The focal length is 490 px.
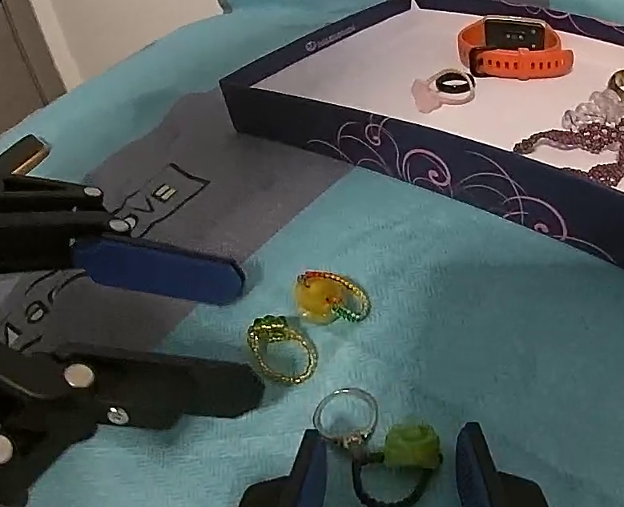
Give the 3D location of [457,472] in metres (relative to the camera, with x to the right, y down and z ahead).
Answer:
(0.034, 0.053, 0.106)

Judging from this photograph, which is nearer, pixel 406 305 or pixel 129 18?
pixel 406 305

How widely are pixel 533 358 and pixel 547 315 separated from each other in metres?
0.017

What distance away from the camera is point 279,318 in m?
0.161

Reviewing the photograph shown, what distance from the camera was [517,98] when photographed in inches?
9.54

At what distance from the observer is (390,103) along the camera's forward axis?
262 mm

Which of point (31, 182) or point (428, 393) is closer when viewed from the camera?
point (428, 393)

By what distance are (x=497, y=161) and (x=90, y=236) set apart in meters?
0.142

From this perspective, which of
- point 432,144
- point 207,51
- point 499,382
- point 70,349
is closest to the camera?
point 70,349

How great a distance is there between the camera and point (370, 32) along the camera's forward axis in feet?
1.073

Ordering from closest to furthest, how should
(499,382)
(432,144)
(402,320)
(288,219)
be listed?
(499,382)
(402,320)
(432,144)
(288,219)

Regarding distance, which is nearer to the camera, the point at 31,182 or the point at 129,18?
the point at 31,182

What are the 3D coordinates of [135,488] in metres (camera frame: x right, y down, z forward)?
(-0.056, 0.069, 0.131)

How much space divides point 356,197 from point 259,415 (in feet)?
0.344

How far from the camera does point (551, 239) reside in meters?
0.165

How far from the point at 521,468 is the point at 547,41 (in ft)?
0.894

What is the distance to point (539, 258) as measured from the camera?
159mm

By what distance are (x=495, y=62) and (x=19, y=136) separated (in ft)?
1.386

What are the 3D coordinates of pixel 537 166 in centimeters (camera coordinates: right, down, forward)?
(7.4, -3.1, 15.0)

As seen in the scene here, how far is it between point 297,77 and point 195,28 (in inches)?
12.17

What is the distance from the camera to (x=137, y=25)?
873mm

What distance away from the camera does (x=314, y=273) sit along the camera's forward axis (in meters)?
0.164

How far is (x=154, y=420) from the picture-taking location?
4.38 inches
